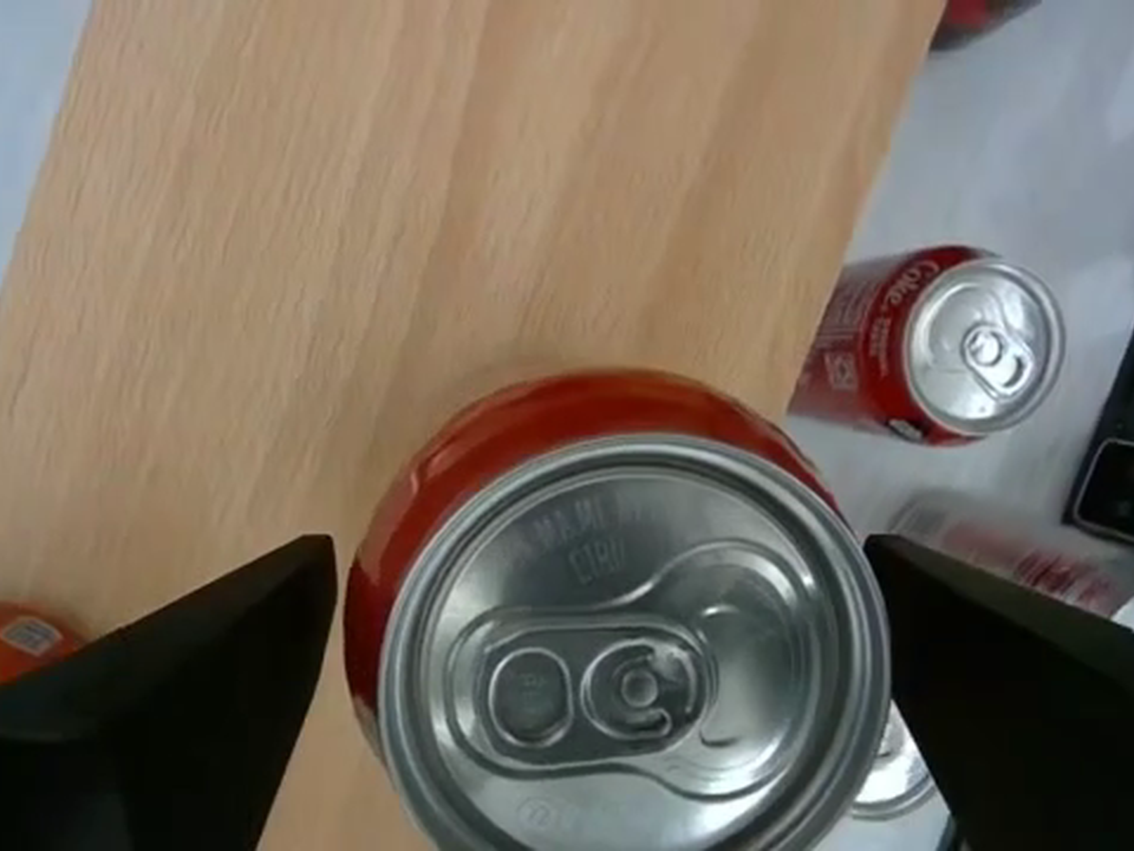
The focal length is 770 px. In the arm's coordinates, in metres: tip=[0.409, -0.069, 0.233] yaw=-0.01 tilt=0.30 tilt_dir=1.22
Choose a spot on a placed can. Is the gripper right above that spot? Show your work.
Placed can: at (1024, 551)
Going straight down, the gripper lands at: (590, 566)
Gap right in the picture ≈ 0.193 m
Gap up in the picture ≈ -0.038 m
Picture right, in the arm's axes = (cos(yaw), sin(yaw)) = (cos(-0.01), sin(-0.01)) = (1.000, -0.010)
Picture up, in the arm's axes = (-sin(yaw), cos(yaw)) = (0.010, 1.000)
Move = gap right · picture right + gap up · picture up = 0.193 · (1.000, -0.010) + (-0.038) · (0.010, 1.000) = (0.193, -0.040) m
Goal = tip + move = (0.409, -0.069) + (0.193, -0.040) = (0.602, -0.109) m
Length of the move = √(0.193² + (-0.040)²) = 0.197 m
Lined up (within 0.02 m)? 0.197 ≥ 0.02, so no
